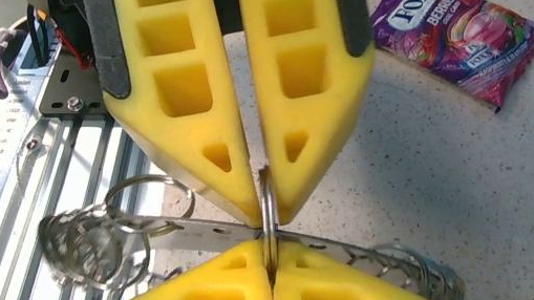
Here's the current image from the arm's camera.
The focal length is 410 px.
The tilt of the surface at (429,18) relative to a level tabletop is 8°.
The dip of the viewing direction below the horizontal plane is 60°.
